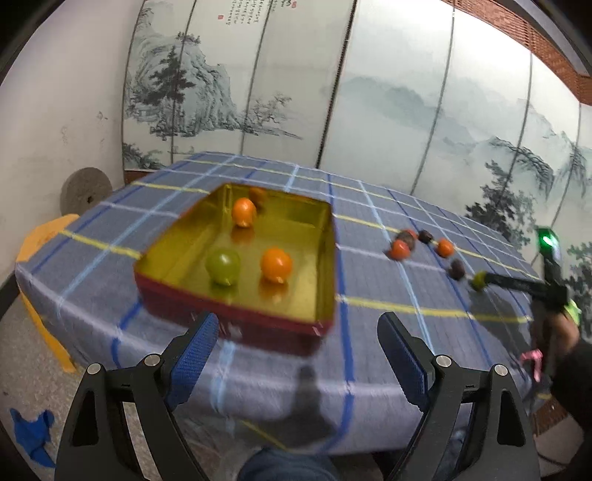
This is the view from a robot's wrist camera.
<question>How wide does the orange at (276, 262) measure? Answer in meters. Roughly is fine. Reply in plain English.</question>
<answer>The true width of the orange at (276, 262) is 0.04 meters.</answer>
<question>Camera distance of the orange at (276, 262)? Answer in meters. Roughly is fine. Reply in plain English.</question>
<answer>The orange at (276, 262) is at a depth of 0.24 meters.</answer>
